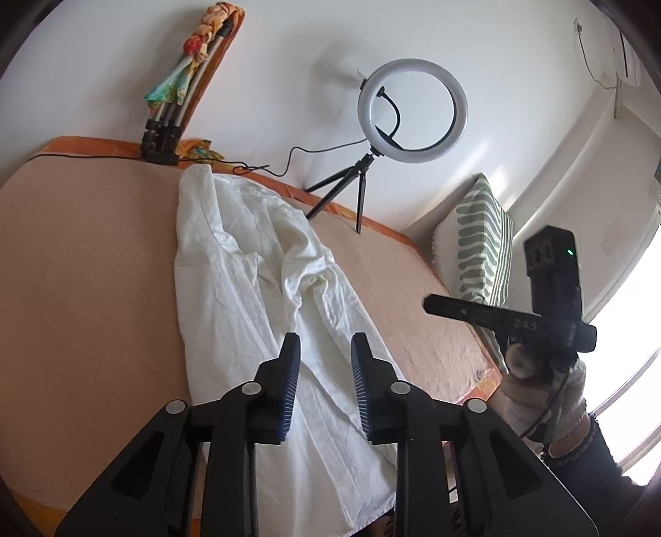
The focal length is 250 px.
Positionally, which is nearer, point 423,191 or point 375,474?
point 375,474

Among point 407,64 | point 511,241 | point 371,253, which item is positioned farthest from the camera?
point 511,241

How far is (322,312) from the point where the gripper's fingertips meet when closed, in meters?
0.200

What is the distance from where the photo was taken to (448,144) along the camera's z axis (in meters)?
0.486

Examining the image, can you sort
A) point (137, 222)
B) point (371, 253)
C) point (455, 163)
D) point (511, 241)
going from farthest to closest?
point (511, 241) > point (455, 163) > point (371, 253) > point (137, 222)

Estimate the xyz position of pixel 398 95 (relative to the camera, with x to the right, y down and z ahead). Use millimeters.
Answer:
(184, -453, 516)

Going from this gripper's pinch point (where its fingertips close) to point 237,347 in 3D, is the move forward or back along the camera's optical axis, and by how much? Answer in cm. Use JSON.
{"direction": "forward", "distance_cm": 8.0}

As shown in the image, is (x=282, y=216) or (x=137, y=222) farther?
(x=282, y=216)

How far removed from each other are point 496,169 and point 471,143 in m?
0.263

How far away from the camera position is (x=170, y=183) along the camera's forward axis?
0.360 m

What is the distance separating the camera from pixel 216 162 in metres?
0.488

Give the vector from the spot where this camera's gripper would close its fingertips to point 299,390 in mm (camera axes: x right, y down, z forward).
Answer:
(-26, 85, 107)

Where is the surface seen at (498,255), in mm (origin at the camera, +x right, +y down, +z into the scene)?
(818, -80, 1002)

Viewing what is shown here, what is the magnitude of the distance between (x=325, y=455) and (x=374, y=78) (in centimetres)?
58.7

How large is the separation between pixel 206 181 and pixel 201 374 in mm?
271

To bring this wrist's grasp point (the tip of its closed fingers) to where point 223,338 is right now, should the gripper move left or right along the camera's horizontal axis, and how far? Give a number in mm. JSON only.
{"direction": "left", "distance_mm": 91}

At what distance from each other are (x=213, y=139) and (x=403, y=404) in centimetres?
58.6

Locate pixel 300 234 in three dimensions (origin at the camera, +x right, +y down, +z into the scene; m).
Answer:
(-0.042, -0.062, 0.414)

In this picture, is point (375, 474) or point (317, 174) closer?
point (375, 474)

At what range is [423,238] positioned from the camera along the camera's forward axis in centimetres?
102.6

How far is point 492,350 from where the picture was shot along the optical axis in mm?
693

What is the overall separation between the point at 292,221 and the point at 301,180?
0.252 m

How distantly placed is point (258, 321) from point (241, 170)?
420mm

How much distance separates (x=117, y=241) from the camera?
9.01 inches

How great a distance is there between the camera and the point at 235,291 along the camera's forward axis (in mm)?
258

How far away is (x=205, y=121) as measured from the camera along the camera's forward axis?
0.425m

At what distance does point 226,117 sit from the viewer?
0.440 m
